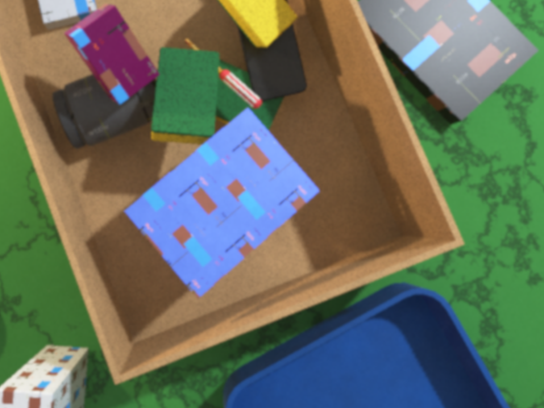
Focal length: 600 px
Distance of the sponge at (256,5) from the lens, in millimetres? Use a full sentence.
The camera sees the sponge at (256,5) at a depth of 735 mm.

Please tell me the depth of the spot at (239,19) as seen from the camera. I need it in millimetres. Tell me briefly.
The spot at (239,19) is at a depth of 745 mm.

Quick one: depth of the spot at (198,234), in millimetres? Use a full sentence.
Measured from the camera, the spot at (198,234) is 680 mm away.

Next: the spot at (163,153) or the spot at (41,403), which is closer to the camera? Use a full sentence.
Of the spot at (163,153) and the spot at (41,403), nearest the camera position is the spot at (41,403).

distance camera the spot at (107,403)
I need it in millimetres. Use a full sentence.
The camera is separated from the spot at (107,403) by 797 mm.

